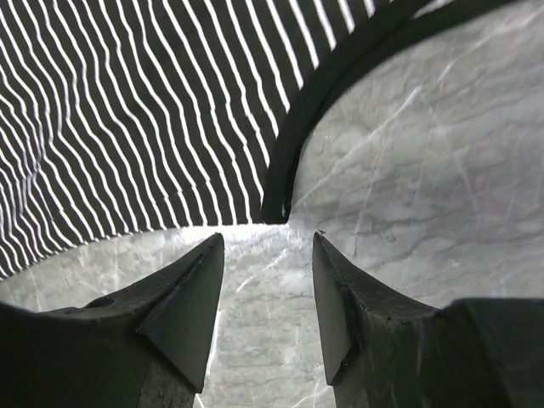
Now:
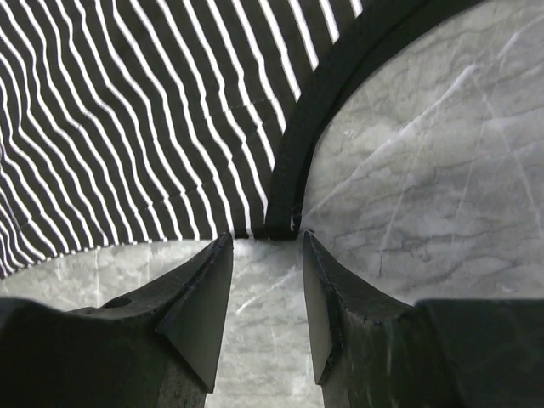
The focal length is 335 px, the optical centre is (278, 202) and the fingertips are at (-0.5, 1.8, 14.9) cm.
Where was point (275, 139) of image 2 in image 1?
[270, 143]
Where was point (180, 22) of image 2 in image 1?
[195, 50]
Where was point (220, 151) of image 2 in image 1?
[226, 152]
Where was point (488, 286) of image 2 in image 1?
[441, 261]
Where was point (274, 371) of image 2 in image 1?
[269, 342]
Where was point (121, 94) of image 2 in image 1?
[146, 106]
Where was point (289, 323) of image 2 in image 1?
[281, 298]
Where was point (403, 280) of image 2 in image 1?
[374, 258]
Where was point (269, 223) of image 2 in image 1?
[265, 210]
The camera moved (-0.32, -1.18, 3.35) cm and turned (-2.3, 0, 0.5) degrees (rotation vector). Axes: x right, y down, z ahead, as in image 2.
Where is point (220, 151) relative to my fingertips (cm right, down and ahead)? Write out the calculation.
Match in image 1: (226, 152)
Lens distortion: small
Corrected for the turn = (226, 152) rotated by (2.3, 0, -0.5) degrees = (225, 139)
Shift in y = 139 - 151 = -12 px
Pixels from centre = 139 - 202 = -63 px
Depth = (focal length × move down - pixels from centre × move ahead) / shift = (335 × (-1.18) - (-63) × 3.35) / (-12) = (-395.3 - (-211.05)) / (-12) = -184.25 / (-12) = 15.4 cm
Right of the camera = (x - centre x) × depth / focal length = (220 - 278) × 15.4 / 335 = -2.7 cm
Down from the camera = (y - centre y) × depth / focal length = (151 - 202) × 15.4 / 335 = -2.3 cm
From the fingertips = (right, down, depth) - fingertips = (-2.7, -2.3, 15.4) - (-0.5, 1.8, 14.9) = (-2.2, -4.1, 0.5) cm
Between the fingers? no
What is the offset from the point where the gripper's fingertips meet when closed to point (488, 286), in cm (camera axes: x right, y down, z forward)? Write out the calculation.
Match in image 1: (441, 261)
Lens distortion: small
Corrected for the turn = (441, 261) rotated by (2.3, 0, -0.5) degrees = (440, 246)
Shift in x = 440 - 488 = -48 px
Pixels from centre = 440 - 278 = 162 px
Depth = (focal length × move right - pixels from centre × move ahead) / shift = (335 × (-0.32) - 162 × 3.35) / (-48) = (-107.2 - 542.7) / (-48) = -649.9 / (-48) = 13.5 cm
Right of the camera = (x - centre x) × depth / focal length = (488 - 278) × 13.5 / 335 = 8.5 cm
Down from the camera = (y - centre y) × depth / focal length = (286 - 202) × 13.5 / 335 = 3.4 cm
From the fingertips = (right, down, depth) - fingertips = (8.5, 3.4, 13.5) - (-0.5, 1.8, 14.9) = (9.0, 1.6, -1.4) cm
Between the fingers? no
